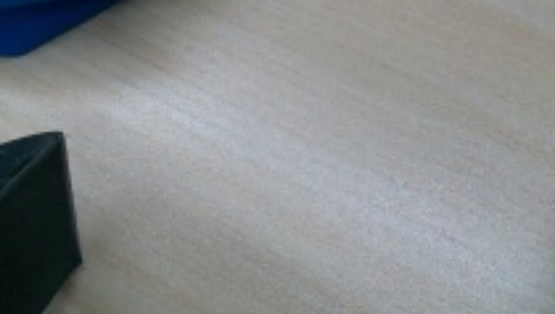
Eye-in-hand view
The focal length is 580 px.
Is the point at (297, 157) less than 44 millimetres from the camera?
Nope

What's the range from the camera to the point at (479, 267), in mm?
97 millimetres

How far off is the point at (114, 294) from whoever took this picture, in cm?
9.8 centimetres

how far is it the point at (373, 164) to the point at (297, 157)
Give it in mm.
14 millimetres

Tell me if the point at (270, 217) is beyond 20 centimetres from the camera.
Nope

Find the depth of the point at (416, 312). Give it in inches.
3.8 inches

